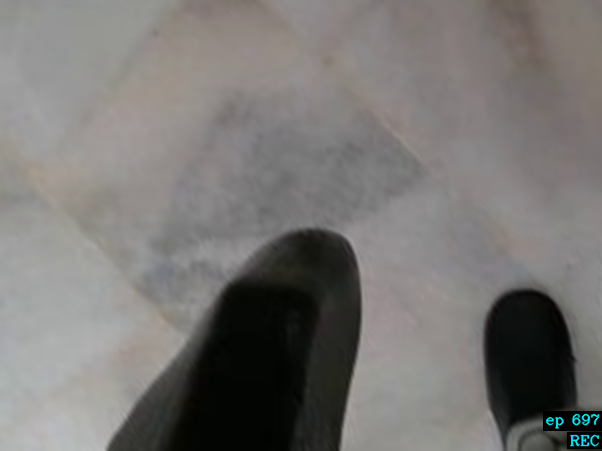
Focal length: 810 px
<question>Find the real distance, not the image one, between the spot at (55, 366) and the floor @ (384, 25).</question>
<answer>approximately 41.0 cm</answer>
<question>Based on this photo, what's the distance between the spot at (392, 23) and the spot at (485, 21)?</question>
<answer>approximately 7.9 cm</answer>
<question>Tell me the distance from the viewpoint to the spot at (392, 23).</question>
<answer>approximately 68.6 cm</answer>
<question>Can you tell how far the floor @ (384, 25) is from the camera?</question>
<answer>approximately 68.7 cm</answer>
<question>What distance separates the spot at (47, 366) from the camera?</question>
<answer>approximately 74.9 cm</answer>
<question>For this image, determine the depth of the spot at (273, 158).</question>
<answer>approximately 70.6 cm</answer>
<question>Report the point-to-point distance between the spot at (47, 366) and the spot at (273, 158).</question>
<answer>approximately 26.8 cm</answer>
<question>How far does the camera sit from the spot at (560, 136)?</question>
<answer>approximately 65.4 cm</answer>
